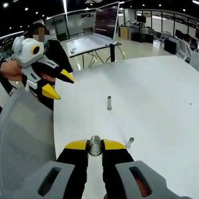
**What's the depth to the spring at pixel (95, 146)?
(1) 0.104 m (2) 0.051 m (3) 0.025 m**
(1)

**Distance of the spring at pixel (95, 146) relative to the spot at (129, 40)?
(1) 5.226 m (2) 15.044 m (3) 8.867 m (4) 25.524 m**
(1)

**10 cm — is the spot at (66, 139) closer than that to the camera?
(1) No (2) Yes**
(1)

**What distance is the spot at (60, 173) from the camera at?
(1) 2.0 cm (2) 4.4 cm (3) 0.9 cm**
(2)

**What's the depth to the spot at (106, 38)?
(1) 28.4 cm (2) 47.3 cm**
(2)

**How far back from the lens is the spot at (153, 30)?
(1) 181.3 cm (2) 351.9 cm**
(2)

